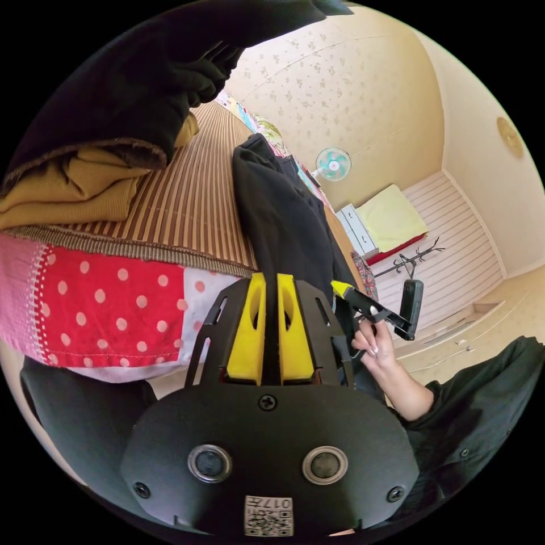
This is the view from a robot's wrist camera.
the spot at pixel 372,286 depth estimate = 1.31 meters
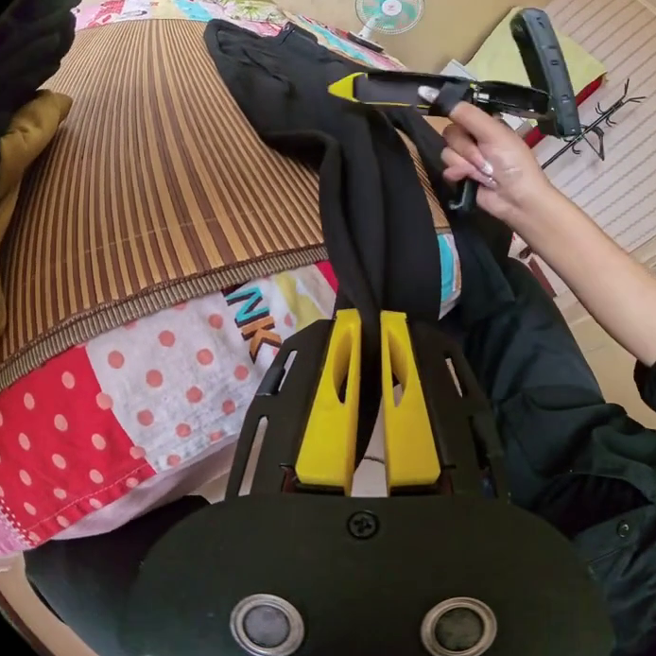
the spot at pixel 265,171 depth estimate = 0.29 meters
